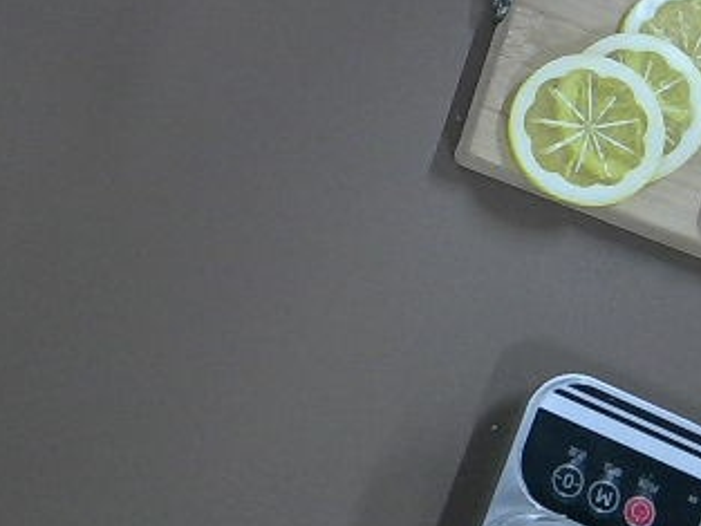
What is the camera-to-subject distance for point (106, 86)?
0.39 meters

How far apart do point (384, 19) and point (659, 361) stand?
17.4cm

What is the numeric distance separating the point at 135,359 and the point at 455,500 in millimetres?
132

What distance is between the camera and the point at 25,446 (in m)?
0.37

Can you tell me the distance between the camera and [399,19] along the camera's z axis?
0.42 meters

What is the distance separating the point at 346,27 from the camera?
1.360 ft

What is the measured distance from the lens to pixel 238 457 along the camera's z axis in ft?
1.26

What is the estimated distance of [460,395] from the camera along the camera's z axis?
40.7cm

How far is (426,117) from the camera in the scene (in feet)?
1.37

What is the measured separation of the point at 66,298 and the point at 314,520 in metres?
0.12

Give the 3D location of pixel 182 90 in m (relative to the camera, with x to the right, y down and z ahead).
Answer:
(-0.065, -0.067, 0.397)

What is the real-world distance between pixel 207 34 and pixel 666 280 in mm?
207

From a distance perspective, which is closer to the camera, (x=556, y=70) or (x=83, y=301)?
(x=83, y=301)

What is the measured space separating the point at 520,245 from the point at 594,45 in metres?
0.08

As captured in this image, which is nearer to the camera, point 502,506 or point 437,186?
point 502,506

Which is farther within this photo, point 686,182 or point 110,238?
point 686,182

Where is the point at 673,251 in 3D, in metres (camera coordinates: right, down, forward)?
(0.128, -0.005, 0.433)

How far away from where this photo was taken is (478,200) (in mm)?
418

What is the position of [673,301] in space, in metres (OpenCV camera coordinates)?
(0.127, 0.015, 0.431)

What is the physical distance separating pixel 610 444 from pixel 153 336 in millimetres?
173

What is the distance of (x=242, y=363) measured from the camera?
0.39 meters
